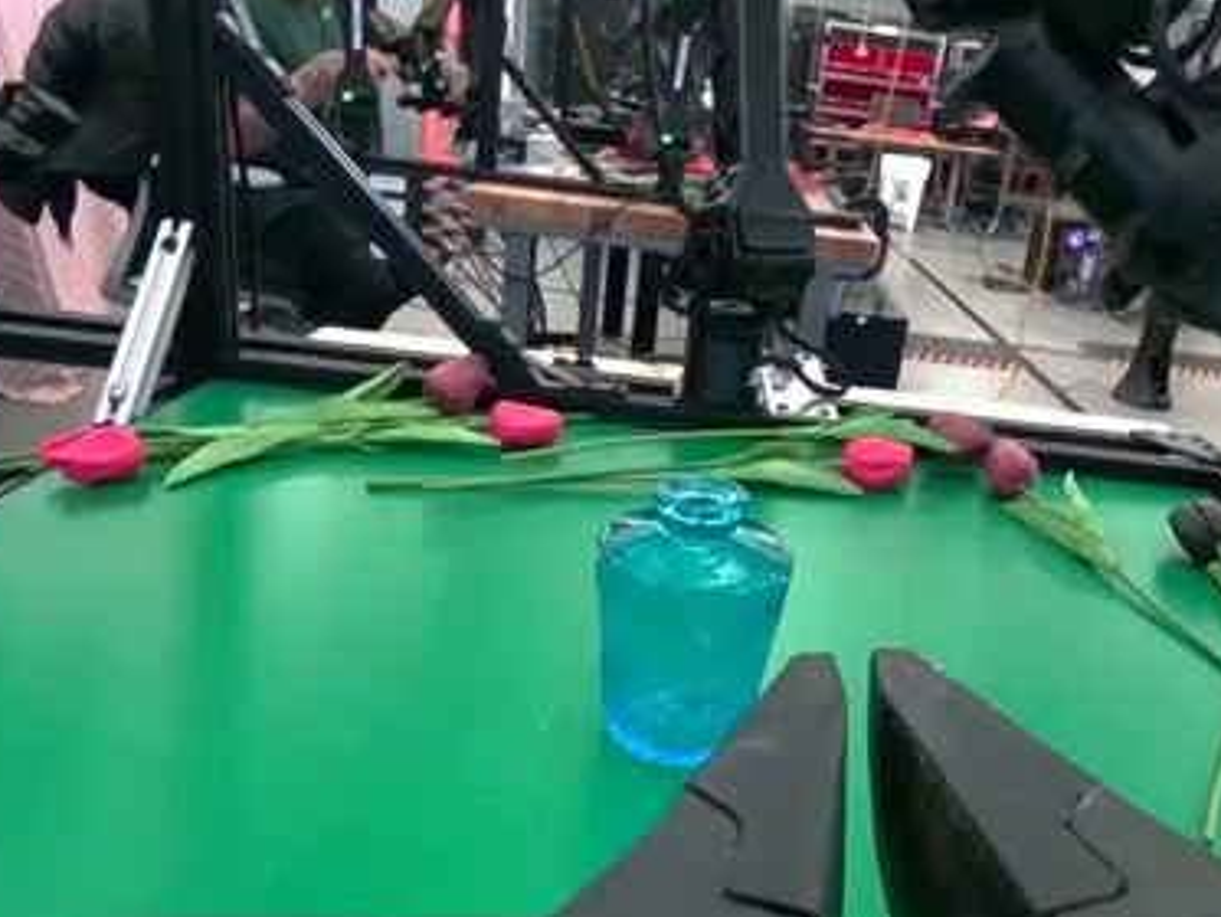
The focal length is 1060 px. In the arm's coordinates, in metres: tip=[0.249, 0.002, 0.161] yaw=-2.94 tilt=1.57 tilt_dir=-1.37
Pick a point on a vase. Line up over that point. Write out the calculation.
Vase: pixel (692, 630)
Spot straight below the gripper: below the picture
Error right in the picture ≈ -0.011 m
Error up in the picture ≈ 0.229 m
Picture right, in the arm's axes = (cos(yaw), sin(yaw)) = (cos(-2.94), sin(-2.94)) = (-0.980, -0.200)
Picture up, in the arm's axes = (-sin(yaw), cos(yaw)) = (0.200, -0.980)
Move = error right * picture right + error up * picture up = -0.011 * (-0.980, -0.200) + 0.229 * (0.200, -0.980) = (0.057, -0.222) m
Target = tip + move = (0.249, 0.002) + (0.057, -0.222) = (0.306, -0.220) m
Length of the move = sqrt(0.057^2 + (-0.222)^2) = 0.229 m
Lined up already (within 0.02 m)? 0.229 >= 0.02, so no
